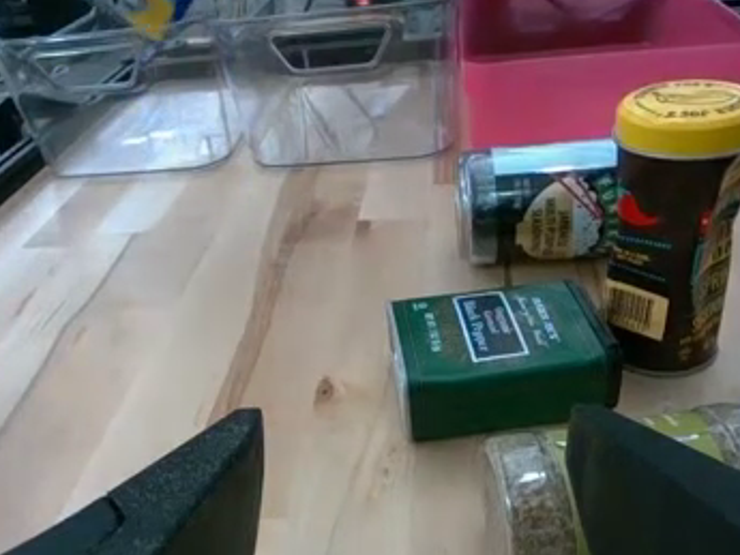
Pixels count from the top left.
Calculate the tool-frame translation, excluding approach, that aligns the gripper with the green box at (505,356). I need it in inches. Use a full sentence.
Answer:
The alignment correction needed for the green box at (505,356) in the gripper's own frame is 1.8 inches to the right and 1.9 inches down.
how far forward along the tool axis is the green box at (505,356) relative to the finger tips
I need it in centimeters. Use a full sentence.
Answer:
Depth-wise, along the approach, the green box at (505,356) lies in front of the fingers by 14.1 centimeters.
